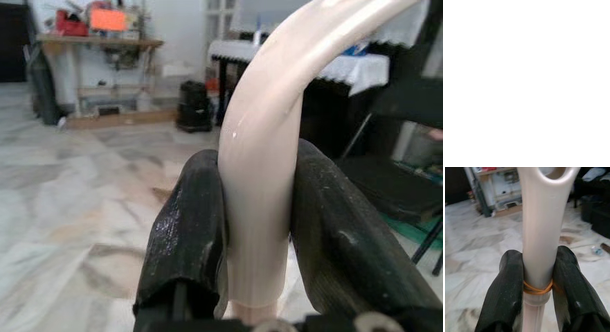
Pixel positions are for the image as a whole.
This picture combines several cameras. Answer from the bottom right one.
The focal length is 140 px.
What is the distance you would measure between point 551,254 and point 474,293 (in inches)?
46.15

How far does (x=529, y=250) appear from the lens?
0.076 m

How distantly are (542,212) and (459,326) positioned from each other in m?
1.106

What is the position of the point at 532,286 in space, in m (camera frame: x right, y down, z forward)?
(0.003, 0.022, 0.086)

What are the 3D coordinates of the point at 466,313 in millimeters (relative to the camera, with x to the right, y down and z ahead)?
(-431, 453, 983)

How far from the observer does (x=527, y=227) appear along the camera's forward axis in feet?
0.231

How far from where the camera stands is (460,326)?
92.1 centimetres

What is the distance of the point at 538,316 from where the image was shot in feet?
0.394

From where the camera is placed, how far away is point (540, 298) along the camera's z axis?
3.79 inches

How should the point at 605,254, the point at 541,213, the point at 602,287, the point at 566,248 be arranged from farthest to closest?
the point at 605,254, the point at 602,287, the point at 566,248, the point at 541,213

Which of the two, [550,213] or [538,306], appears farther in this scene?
[538,306]

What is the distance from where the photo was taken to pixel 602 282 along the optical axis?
99.7 cm

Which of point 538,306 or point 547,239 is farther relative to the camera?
point 538,306

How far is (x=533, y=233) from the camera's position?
0.070 m

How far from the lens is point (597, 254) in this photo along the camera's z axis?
4.067ft

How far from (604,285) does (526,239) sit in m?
1.076
